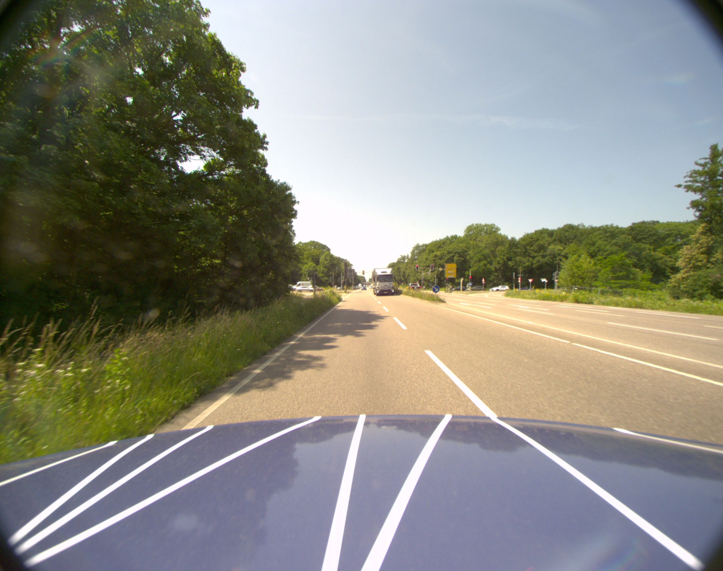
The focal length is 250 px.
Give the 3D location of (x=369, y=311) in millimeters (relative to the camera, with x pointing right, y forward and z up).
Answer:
(405, 15759, -1457)

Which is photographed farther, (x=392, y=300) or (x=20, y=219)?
(x=392, y=300)

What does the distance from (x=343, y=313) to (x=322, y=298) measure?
12.4 ft

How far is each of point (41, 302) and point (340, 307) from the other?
13.8m

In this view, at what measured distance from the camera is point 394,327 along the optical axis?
10.0m

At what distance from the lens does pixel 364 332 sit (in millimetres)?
9007

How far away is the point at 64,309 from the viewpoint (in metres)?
10.7

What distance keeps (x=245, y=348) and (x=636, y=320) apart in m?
17.3

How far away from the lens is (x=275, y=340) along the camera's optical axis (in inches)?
281

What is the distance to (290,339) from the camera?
7913 millimetres

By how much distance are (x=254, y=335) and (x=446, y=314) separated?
9868 millimetres

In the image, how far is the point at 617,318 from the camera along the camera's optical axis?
1315cm

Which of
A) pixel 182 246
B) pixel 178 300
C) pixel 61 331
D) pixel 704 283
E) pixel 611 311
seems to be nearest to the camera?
pixel 61 331

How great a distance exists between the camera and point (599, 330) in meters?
9.08

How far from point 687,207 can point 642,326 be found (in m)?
46.1

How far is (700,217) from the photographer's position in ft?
119

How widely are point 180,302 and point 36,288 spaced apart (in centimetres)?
545

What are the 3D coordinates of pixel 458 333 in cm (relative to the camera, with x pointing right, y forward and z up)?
(317, 839, -149)

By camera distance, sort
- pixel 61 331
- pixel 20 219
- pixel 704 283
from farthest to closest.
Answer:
pixel 704 283 > pixel 61 331 > pixel 20 219

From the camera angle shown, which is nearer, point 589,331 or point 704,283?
point 589,331

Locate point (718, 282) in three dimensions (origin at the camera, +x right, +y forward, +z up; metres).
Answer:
(45.26, 32.36, 0.74)

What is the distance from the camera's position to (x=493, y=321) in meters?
10.8

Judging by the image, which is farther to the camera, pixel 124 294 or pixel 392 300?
pixel 392 300
